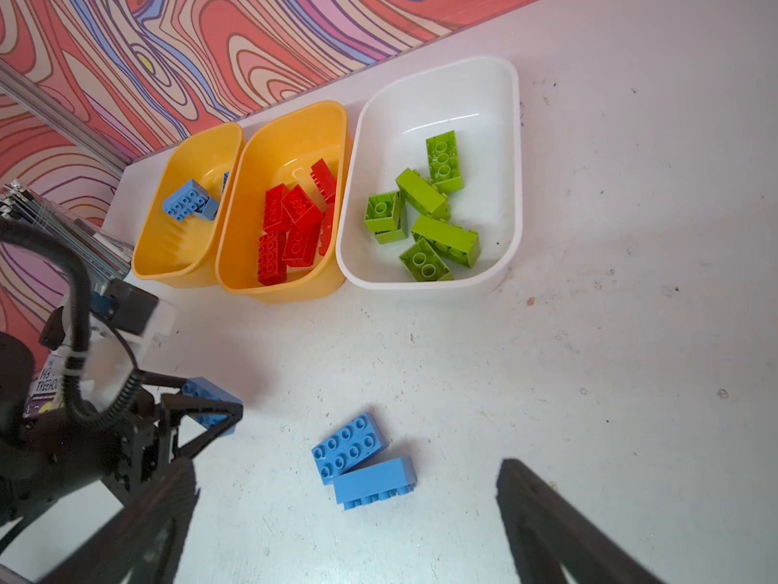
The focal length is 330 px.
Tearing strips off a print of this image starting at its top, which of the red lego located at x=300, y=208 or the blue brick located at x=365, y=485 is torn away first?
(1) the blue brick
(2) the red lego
2
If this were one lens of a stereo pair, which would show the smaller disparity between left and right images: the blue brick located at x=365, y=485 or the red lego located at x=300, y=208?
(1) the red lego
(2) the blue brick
1
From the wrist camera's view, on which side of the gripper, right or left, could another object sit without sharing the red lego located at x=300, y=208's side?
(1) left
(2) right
2
